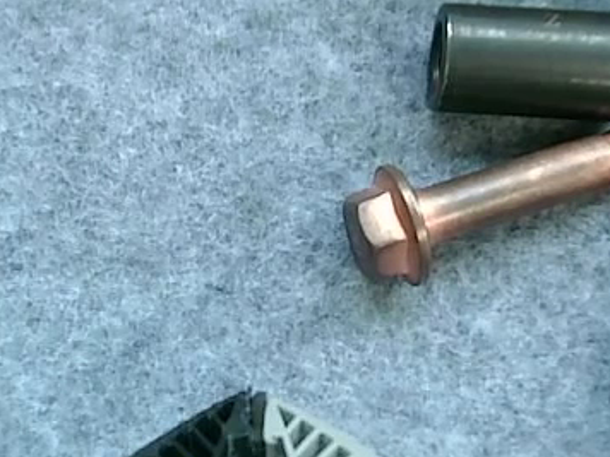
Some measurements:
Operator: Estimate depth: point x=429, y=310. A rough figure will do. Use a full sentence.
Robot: The distance from the camera to point x=429, y=310 is 13 cm.
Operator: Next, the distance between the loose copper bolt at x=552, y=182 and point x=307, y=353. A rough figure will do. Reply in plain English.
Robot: Straight-line distance, the loose copper bolt at x=552, y=182 to point x=307, y=353: 5 cm.
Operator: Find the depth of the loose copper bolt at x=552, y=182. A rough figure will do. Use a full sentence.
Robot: The photo places the loose copper bolt at x=552, y=182 at a depth of 13 cm.
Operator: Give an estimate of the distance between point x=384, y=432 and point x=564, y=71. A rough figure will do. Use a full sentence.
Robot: Point x=384, y=432 and point x=564, y=71 sit about 7 cm from each other.
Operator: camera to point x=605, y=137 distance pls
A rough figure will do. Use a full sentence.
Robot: Along the camera's viewing axis, point x=605, y=137 is 13 cm out.
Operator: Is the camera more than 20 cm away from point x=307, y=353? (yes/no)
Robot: No
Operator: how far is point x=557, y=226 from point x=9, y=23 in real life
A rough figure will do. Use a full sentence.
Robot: The Euclidean distance from point x=9, y=23 to point x=557, y=226 measures 10 cm.
